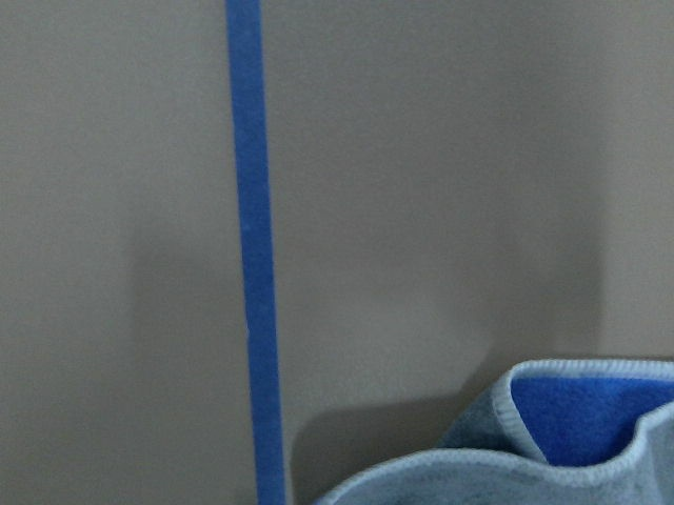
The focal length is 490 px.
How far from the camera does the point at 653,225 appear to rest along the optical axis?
6.38 inches

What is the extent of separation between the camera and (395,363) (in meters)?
0.17

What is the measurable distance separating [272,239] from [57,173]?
0.230ft

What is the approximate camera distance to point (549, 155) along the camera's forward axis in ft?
0.51

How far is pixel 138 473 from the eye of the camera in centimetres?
17.5

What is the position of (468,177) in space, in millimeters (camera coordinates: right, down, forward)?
(42, -24, 157)

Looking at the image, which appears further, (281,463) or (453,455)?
(281,463)

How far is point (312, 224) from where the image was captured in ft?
0.52

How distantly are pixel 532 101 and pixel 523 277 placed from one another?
0.06 m

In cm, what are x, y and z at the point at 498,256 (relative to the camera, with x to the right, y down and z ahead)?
(5.4, 0.2, 16.3)

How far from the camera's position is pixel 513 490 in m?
0.15

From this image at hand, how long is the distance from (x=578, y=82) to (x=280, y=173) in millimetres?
98

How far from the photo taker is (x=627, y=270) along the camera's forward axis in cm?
16.5

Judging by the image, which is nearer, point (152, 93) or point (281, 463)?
point (152, 93)

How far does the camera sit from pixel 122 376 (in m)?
0.17

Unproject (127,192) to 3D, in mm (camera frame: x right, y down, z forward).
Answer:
(-67, -19, 155)

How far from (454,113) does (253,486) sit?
14.8 cm

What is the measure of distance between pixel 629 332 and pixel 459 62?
0.11m

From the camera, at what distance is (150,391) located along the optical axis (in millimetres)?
169

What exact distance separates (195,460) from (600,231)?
0.529 ft

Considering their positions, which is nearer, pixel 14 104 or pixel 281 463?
pixel 14 104
